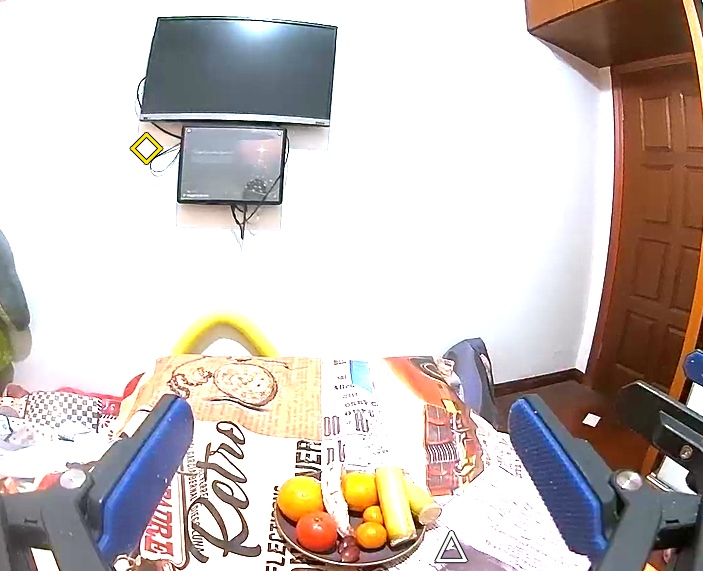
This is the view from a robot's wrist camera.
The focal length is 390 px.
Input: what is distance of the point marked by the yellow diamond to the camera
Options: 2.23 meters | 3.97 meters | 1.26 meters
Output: 1.26 meters
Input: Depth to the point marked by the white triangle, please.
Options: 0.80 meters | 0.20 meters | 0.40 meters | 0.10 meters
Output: 0.40 meters
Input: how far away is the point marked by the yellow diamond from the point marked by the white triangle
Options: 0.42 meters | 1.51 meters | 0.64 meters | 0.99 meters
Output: 1.51 meters
